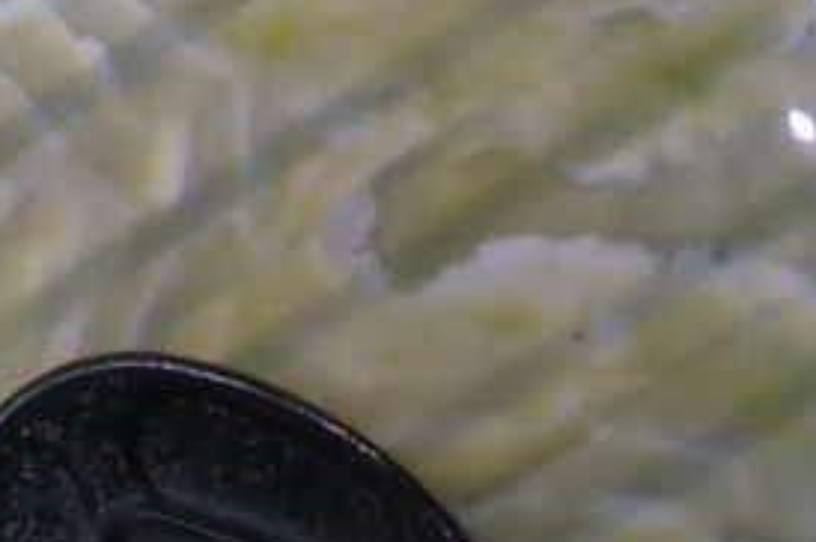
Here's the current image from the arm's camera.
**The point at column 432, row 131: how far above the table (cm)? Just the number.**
0.0

